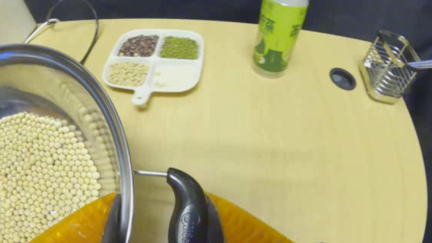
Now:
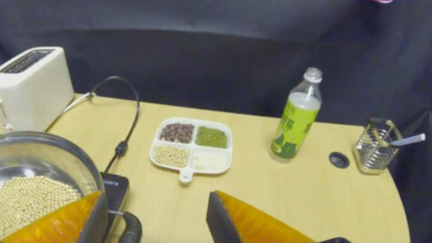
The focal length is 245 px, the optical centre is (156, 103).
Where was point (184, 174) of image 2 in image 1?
[138, 95]
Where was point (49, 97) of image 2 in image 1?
[8, 32]
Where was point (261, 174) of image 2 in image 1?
[240, 92]
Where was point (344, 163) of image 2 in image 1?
[349, 83]
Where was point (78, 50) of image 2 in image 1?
out of view
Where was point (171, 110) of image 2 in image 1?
[134, 22]
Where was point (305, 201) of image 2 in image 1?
[296, 128]
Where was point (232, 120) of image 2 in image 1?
[204, 28]
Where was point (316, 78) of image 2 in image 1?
out of view
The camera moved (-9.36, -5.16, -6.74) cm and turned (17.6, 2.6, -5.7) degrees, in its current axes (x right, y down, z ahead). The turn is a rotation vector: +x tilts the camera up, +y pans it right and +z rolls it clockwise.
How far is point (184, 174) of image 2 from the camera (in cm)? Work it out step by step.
Match in image 1: (138, 95)
Lens distortion: too large to triangulate
Depth by eye ≈ 42.2 cm
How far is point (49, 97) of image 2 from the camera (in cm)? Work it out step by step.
Match in image 1: (8, 32)
Lens distortion: too large to triangulate
Depth by eye ≈ 53.1 cm
